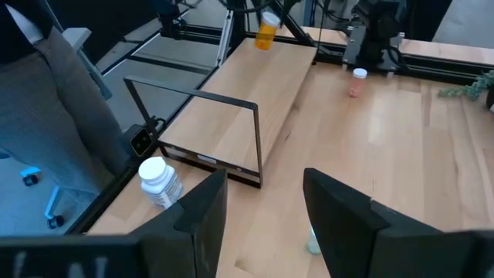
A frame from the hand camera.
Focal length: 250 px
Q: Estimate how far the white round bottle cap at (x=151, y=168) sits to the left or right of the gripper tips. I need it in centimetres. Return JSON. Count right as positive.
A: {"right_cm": -14.8}
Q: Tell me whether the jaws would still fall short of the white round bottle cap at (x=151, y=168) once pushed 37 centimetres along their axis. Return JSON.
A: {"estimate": false}
